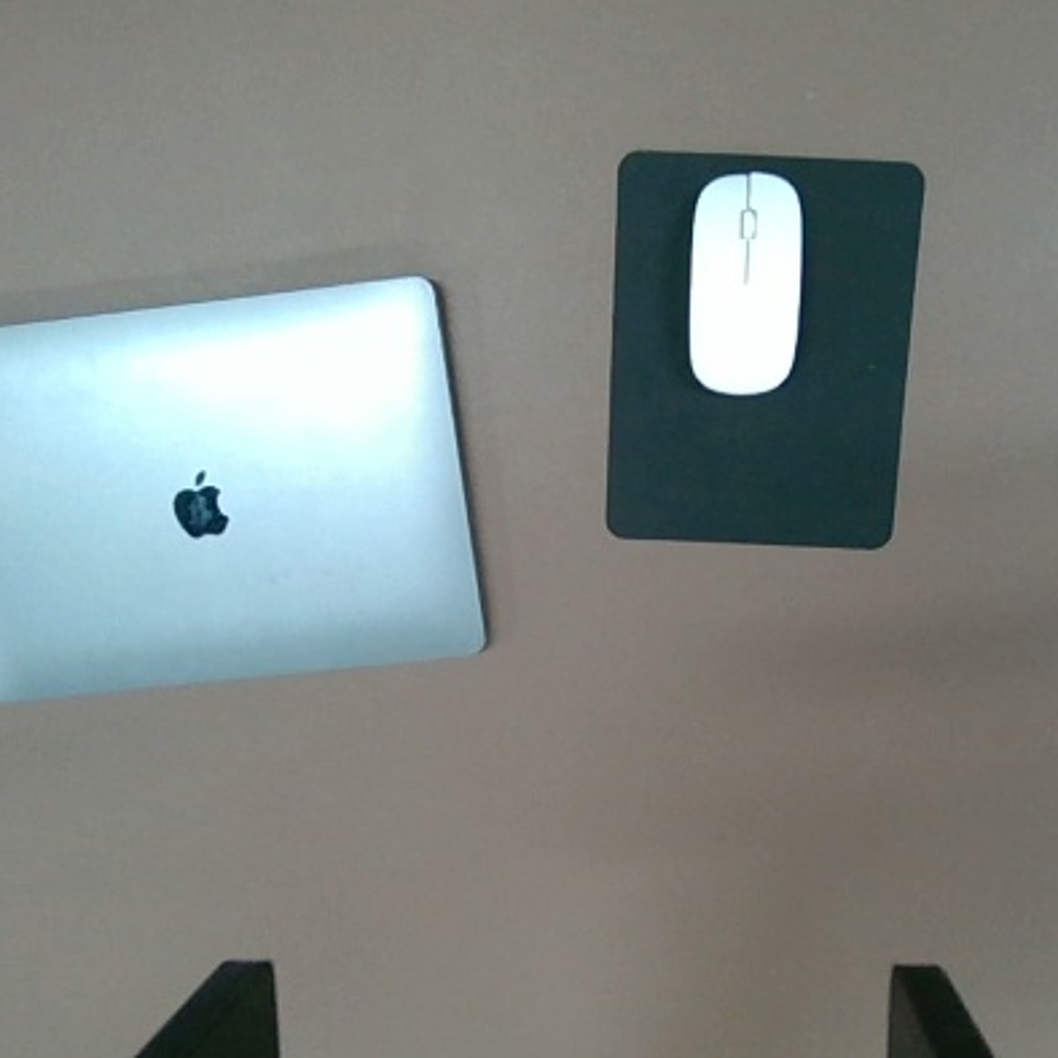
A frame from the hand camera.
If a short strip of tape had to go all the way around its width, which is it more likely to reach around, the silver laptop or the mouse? the mouse
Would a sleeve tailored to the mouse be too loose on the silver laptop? no
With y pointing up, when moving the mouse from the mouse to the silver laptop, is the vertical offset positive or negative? negative
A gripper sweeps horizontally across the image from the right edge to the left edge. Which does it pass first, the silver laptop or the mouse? the mouse
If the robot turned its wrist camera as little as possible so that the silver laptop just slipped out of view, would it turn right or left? right
